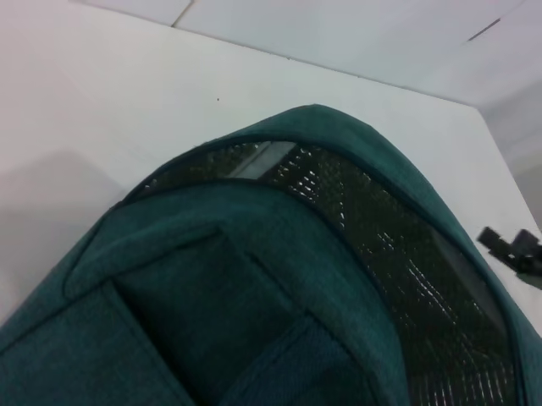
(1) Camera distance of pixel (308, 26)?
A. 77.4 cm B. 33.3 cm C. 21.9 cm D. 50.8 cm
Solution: D. 50.8 cm
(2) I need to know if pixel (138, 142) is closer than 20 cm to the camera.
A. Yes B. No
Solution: B. No
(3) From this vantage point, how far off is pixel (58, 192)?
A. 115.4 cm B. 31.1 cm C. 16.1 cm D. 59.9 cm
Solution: B. 31.1 cm
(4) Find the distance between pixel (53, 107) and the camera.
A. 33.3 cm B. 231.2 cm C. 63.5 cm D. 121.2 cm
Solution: A. 33.3 cm
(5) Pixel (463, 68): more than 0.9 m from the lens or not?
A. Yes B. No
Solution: B. No
